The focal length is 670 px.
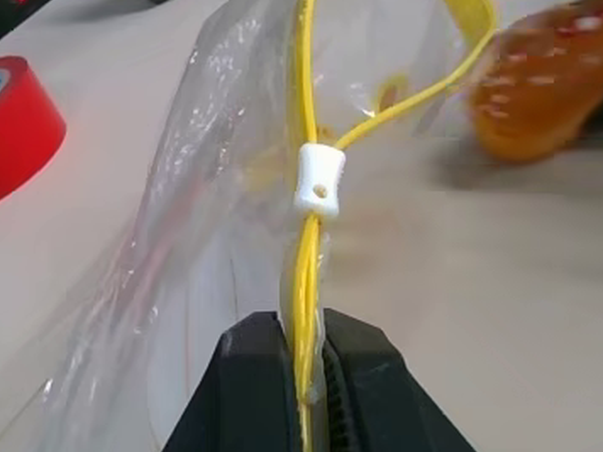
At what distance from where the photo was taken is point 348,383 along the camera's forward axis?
0.241 feet

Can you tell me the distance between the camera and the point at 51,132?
15.02 inches

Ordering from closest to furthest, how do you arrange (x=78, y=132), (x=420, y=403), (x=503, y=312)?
(x=420, y=403)
(x=503, y=312)
(x=78, y=132)

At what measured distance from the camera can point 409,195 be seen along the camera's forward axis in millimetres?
240

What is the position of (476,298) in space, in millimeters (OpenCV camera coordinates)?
(49, 21, 194)

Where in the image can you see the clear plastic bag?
(195, 273)

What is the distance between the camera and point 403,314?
0.198 metres

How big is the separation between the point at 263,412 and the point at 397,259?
0.152 meters

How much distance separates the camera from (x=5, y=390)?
229 mm

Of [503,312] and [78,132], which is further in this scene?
[78,132]

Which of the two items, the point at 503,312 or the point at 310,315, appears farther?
the point at 503,312

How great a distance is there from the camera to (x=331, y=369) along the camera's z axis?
0.077 metres

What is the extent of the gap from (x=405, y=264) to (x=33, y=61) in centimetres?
41.5

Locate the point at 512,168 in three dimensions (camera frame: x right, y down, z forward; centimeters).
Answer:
(7.0, -1.8, 23.4)

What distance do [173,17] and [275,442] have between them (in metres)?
0.453

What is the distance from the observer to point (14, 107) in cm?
36.0

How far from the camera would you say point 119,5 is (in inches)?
21.54
